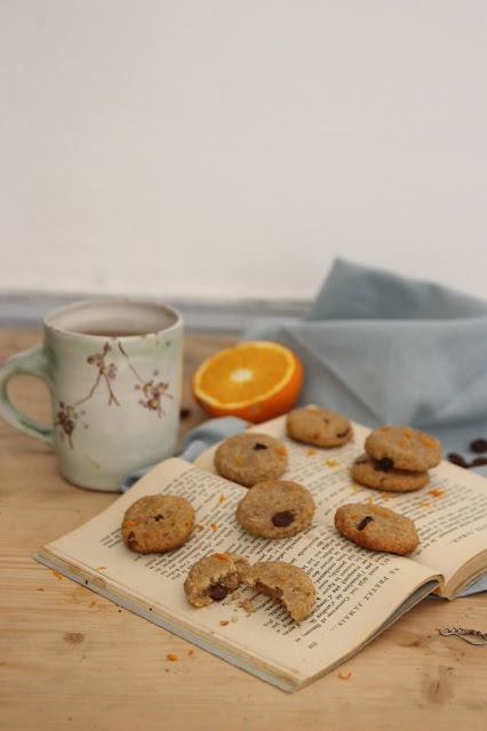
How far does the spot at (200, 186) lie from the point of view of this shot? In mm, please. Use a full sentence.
Along the camera's viewing axis, the spot at (200, 186) is 998 mm out.
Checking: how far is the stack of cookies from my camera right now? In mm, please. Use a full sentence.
Seen from the camera, the stack of cookies lies at a depth of 692 mm.
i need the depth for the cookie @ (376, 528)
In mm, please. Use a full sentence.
The camera sees the cookie @ (376, 528) at a depth of 631 mm.
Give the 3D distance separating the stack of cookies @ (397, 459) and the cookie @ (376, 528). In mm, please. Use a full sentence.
The actual distance between the stack of cookies @ (397, 459) and the cookie @ (376, 528) is close to 71 mm.
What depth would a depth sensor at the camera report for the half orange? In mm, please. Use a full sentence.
The z-distance from the camera to the half orange is 816 mm.
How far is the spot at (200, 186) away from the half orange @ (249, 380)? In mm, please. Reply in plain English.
Straight-line distance, the spot at (200, 186) to the half orange @ (249, 380): 244 mm.
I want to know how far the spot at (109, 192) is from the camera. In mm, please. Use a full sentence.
The estimated depth of the spot at (109, 192) from the camera is 1003 mm.
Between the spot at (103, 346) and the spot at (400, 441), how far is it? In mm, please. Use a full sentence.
The Euclidean distance from the spot at (400, 441) to the spot at (103, 346) measures 180 mm.
